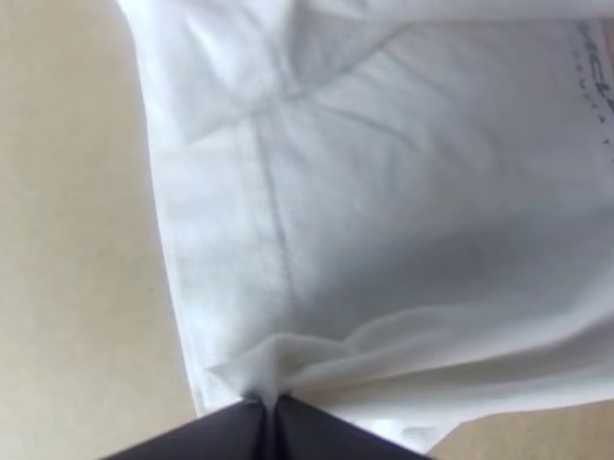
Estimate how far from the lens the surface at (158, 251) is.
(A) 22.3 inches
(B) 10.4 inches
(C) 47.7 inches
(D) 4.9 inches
D
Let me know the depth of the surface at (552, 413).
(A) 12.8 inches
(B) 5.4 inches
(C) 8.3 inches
B
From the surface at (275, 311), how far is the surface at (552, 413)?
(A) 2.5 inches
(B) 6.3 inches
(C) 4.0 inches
C
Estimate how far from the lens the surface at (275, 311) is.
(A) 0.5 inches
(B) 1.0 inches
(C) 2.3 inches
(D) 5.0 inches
D
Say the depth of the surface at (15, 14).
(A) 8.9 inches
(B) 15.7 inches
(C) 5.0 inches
C
